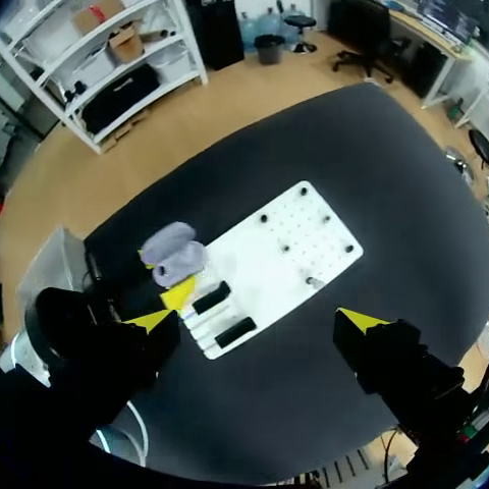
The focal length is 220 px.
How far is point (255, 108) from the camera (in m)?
1.367
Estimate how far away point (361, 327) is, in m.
0.077
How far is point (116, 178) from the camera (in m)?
1.317
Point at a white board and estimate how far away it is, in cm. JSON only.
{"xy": [292, 247], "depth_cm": 33.2}
